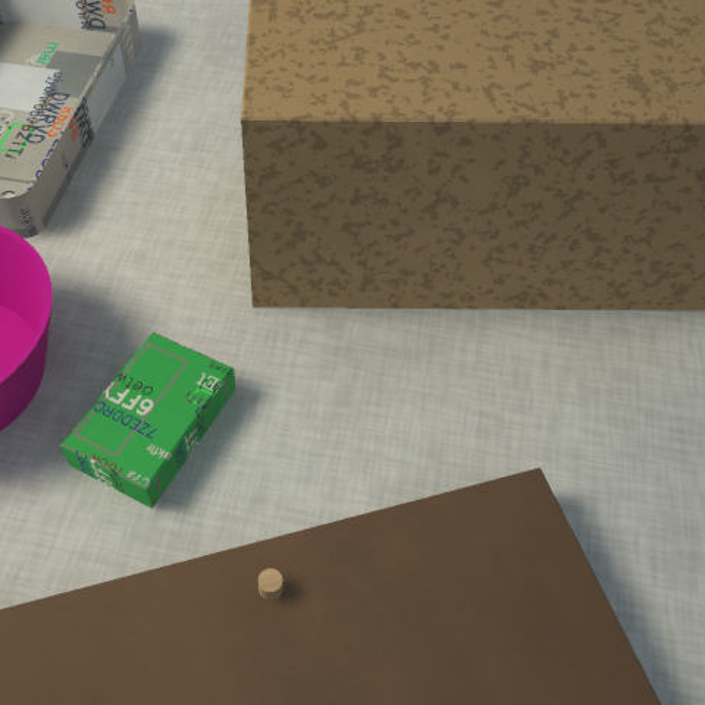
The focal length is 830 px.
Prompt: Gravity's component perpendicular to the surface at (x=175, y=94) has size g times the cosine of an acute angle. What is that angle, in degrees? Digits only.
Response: 0

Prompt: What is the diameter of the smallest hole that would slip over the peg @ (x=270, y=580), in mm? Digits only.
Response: 7

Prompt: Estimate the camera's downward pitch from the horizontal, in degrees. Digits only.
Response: 54

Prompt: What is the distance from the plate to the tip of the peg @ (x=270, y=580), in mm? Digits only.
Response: 6

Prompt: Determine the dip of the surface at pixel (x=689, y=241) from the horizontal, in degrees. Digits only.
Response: 90

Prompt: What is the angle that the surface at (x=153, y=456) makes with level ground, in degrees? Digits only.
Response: 0

